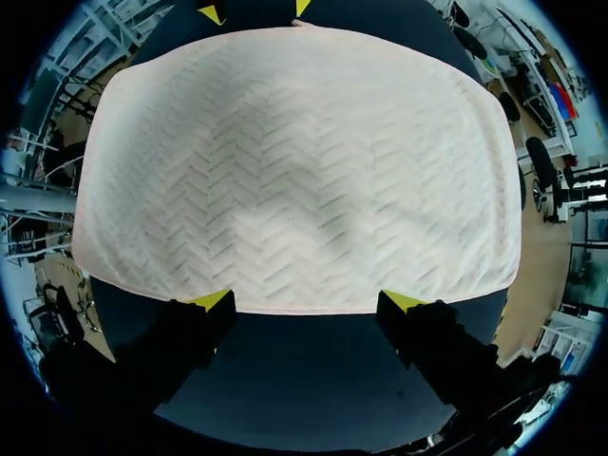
**Question:** For this image, determine the depth of point <345, 84>. [mm] Roughly is fine. Answer in JSON.
**Answer:** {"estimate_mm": 174}

**Question:** how far apart point <345, 84> and point <251, 353>
[mm] Roughly is fine. Answer in JSON.
**Answer:** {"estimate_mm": 305}

**Question:** What's the length of the vector from point <351, 129> to point <141, 212> (mm)? Roughly is fine. Answer in JSON.
**Answer:** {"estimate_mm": 246}

**Question:** Let me check the distance from point <361, 90> to point <177, 89>. [mm] Roughly is fine. Answer in JSON.
**Answer:** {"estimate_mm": 227}

**Question:** What's the camera's distance to point <361, 90> (mm)? Roughly is fine. Answer in JSON.
**Answer:** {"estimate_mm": 175}

**Question:** Is point <251, 353> less than 81 millimetres away from where the picture was taken? Answer in JSON.
**Answer:** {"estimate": false}

